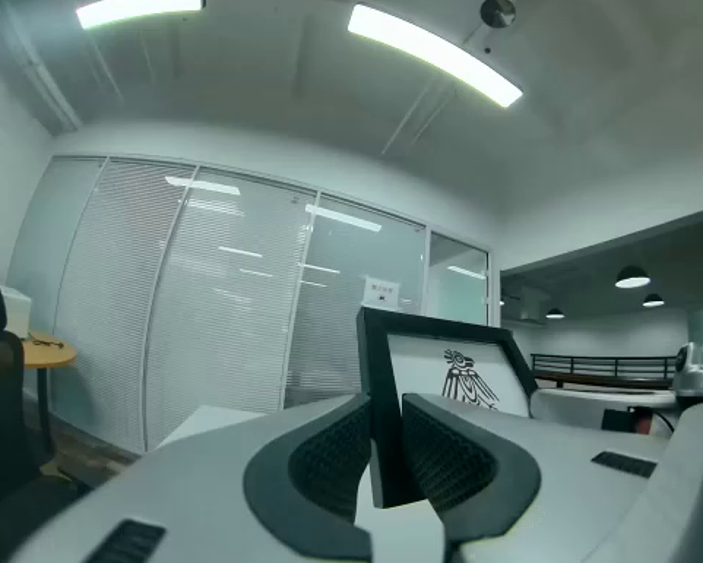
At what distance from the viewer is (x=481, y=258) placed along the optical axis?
2.447 m

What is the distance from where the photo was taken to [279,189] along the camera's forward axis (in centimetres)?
187.5

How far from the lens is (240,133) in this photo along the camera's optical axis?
185.6 centimetres

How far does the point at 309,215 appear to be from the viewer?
6.239 feet

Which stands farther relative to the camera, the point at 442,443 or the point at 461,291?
the point at 461,291

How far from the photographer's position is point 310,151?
2.014 meters

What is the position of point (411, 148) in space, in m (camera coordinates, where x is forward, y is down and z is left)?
(2.356, -1.605, -0.675)

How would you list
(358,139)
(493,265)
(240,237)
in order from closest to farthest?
(240,237)
(358,139)
(493,265)

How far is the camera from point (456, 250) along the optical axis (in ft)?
7.713

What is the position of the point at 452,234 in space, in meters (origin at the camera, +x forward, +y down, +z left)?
(2.287, -0.539, -1.121)

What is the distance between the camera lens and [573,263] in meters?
3.917

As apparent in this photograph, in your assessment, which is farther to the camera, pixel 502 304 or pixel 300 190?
pixel 502 304

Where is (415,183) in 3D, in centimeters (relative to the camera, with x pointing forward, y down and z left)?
(228.8, -110.8, -69.6)

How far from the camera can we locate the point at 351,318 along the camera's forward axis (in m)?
1.835

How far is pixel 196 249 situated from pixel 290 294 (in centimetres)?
84.1

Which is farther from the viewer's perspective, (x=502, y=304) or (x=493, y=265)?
(x=502, y=304)

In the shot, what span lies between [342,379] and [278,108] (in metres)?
2.742

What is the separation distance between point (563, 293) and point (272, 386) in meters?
8.308

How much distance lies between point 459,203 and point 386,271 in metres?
1.379

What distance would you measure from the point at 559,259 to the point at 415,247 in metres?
1.655

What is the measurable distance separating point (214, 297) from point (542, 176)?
3.785 metres

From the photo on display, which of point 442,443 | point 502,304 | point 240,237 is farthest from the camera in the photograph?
point 502,304

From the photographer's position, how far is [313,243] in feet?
6.126
